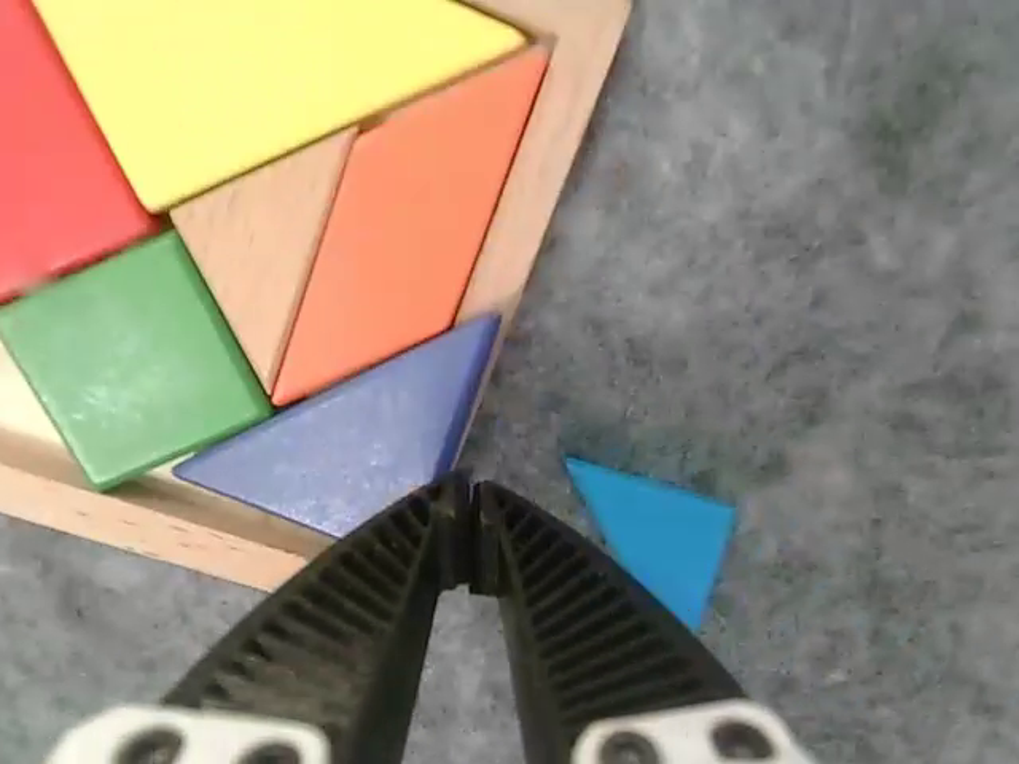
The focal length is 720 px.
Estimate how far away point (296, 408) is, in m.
0.128
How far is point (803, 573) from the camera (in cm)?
15.1
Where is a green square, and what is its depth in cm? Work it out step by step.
Location: (124, 349)
Edges: (82, 271), (180, 453)
Span in the image = sqrt((180 - 82)**2 + (453 - 271)**2) = 207 px
Physical span ~ 3.4 cm
Depth = focal length * physical span / span in the image = 720 * 3.4 / 207 = 11.8 cm
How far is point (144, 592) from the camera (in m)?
0.142
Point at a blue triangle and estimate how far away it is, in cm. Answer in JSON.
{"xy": [324, 465], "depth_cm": 13.0}
